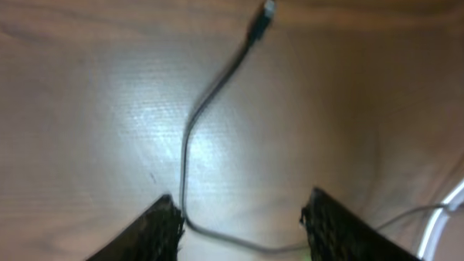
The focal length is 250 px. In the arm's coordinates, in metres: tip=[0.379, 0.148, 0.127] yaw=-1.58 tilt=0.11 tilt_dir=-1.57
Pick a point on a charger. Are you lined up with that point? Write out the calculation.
Charger: pixel (259, 25)
Going straight down, the gripper lands at: (217, 95)
Gap right in the image: about 0.033 m
Gap up in the image: about 0.058 m
Image right, in the arm's axes = (cos(yaw), sin(yaw)) = (cos(-1.58), sin(-1.58)) = (-0.009, -1.000)
Image up, in the arm's axes = (-sin(yaw), cos(yaw)) = (1.000, -0.009)
Move = gap right * image right + gap up * image up = 0.033 * (-0.009, -1.000) + 0.058 * (1.000, -0.009) = (0.058, -0.034) m
Goal = tip + move = (0.379, 0.148) + (0.058, -0.034) = (0.437, 0.114) m
Length of the move = sqrt(0.058^2 + (-0.034)^2) = 0.067 m
Lined up (within 0.02 m)? 0.067 >= 0.02, so no
